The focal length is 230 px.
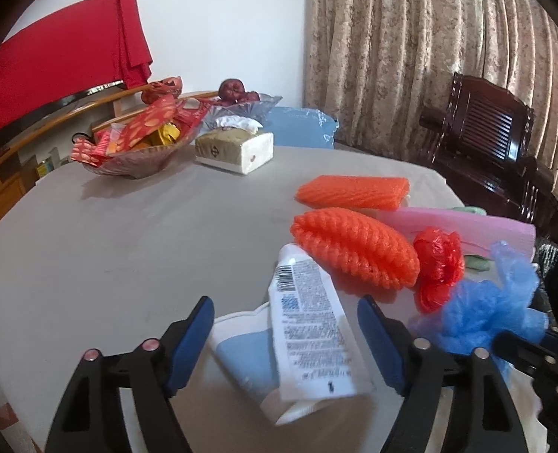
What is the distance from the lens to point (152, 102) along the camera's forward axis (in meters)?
1.024

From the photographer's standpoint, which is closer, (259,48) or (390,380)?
(390,380)

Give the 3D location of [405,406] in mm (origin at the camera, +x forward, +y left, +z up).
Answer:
(40, -34, -49)

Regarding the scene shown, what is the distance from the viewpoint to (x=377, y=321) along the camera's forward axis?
0.087m

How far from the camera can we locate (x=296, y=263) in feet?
0.560

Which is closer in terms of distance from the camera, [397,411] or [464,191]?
[397,411]

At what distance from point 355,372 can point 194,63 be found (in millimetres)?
1916

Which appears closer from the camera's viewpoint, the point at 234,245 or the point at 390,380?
the point at 390,380

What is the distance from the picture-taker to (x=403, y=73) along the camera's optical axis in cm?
137.3

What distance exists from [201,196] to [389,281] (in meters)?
0.258

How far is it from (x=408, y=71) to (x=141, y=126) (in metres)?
1.996

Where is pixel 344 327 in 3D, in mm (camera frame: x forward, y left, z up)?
(121, -38, -59)

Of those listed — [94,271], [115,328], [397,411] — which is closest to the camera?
[397,411]

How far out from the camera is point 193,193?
1.034 feet

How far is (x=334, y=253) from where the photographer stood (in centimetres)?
17.1

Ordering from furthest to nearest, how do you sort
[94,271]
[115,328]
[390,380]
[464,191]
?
[464,191]
[94,271]
[115,328]
[390,380]

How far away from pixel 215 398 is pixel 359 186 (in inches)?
9.68

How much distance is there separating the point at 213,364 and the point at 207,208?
197mm

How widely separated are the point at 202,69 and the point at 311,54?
1204 millimetres

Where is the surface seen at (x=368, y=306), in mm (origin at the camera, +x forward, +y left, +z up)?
(100, -43, -38)

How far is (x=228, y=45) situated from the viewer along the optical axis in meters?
1.410

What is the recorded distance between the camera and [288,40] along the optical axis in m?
1.747

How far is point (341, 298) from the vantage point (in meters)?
0.179
